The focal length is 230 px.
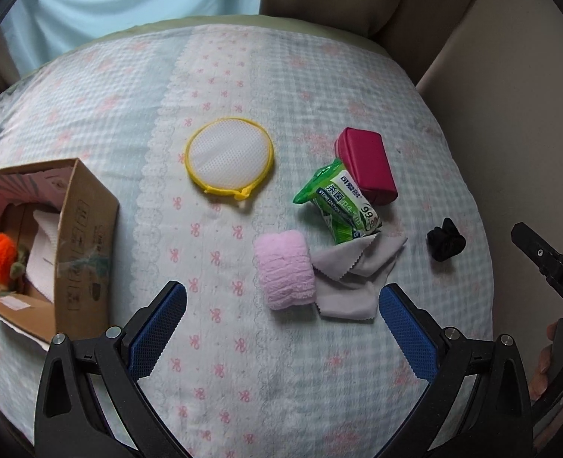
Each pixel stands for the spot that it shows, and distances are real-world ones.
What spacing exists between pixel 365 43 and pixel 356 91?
11.81 inches

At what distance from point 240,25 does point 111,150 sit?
41.1 cm

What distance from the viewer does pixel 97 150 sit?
0.813ft

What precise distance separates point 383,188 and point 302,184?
100 mm

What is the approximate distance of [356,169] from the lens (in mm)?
253

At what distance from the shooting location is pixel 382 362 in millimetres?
226

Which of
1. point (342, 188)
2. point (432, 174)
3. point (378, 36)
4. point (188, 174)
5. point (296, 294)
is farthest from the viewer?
point (378, 36)

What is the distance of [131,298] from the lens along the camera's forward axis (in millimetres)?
211

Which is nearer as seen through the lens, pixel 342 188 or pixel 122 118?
pixel 342 188

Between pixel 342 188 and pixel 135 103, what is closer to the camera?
pixel 342 188

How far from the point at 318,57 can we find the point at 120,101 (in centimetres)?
39.8

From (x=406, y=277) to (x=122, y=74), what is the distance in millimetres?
606

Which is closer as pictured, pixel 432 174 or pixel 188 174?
pixel 188 174

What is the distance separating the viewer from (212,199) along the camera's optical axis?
260 millimetres

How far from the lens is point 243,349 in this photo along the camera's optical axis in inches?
8.50

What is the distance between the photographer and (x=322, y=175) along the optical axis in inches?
9.84

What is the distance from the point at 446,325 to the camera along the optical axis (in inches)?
9.82

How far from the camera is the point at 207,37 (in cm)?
35.0

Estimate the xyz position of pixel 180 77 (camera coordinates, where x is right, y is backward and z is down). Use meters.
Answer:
(-0.179, -0.308, -0.261)

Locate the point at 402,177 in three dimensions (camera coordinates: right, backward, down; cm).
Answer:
(18.6, -31.2, -7.8)

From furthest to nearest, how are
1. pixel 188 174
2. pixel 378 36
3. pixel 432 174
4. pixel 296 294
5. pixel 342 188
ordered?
pixel 378 36 > pixel 432 174 > pixel 188 174 > pixel 342 188 > pixel 296 294

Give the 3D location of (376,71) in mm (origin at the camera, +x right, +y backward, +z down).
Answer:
(216, -401, -357)

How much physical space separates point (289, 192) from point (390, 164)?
0.172 metres
